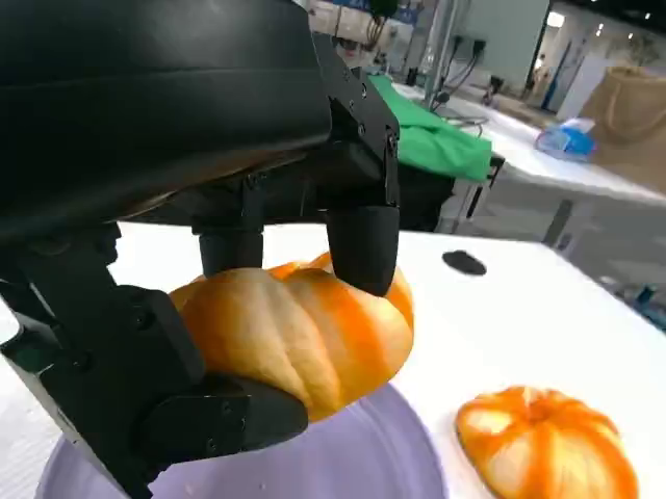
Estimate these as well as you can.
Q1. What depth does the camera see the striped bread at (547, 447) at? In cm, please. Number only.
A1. 23.5

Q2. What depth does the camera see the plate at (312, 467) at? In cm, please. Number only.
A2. 23.5

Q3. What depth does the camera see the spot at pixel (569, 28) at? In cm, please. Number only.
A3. 473.9

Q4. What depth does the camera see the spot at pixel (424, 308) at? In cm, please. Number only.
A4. 41.3

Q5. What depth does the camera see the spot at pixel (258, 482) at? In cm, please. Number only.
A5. 22.0

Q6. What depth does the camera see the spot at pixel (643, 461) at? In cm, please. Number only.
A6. 29.7

